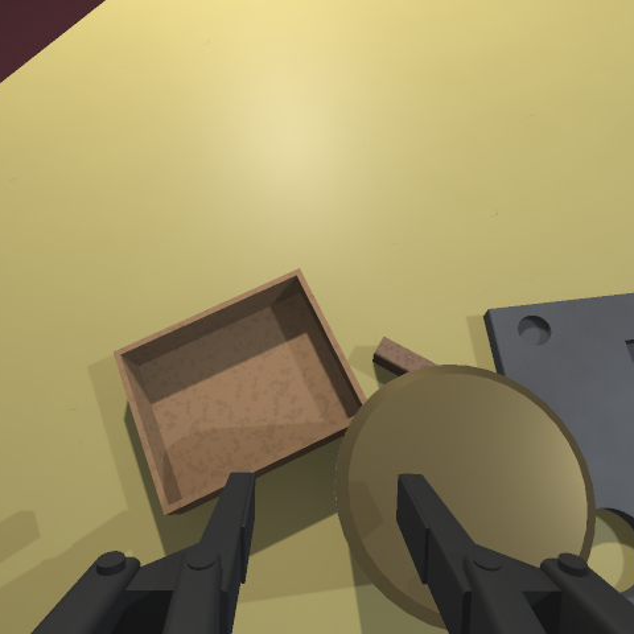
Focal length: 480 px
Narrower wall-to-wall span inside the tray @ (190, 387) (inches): 3 in
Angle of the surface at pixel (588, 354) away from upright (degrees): 90 degrees
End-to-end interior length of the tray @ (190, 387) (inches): 4 in
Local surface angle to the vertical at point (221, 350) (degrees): 90 degrees
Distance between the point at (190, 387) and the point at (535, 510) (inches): 7 in
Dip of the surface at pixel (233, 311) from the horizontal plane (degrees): 89 degrees
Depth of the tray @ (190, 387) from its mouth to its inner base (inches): 1 in
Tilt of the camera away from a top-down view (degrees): 21 degrees
